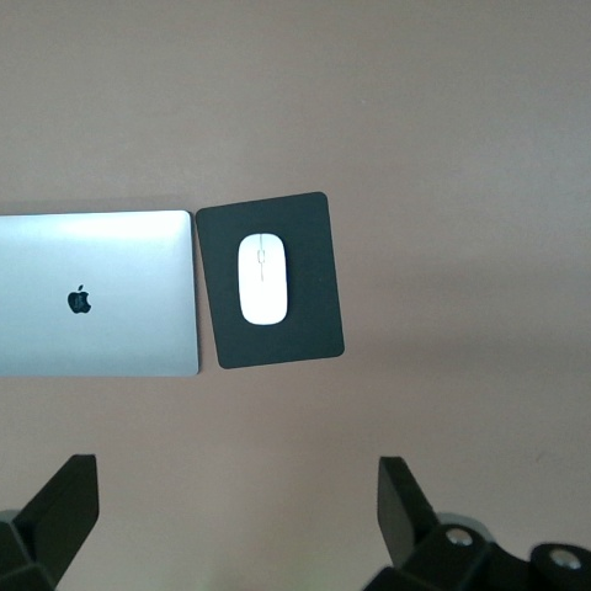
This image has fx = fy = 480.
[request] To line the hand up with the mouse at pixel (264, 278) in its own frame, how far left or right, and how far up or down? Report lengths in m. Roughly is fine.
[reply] 0.01 m to the right, then 0.05 m up
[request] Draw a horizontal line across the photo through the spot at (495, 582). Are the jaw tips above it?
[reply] yes
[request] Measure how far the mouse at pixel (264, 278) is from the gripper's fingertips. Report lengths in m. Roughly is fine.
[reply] 0.42 m
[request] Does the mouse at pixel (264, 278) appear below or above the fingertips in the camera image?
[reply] above
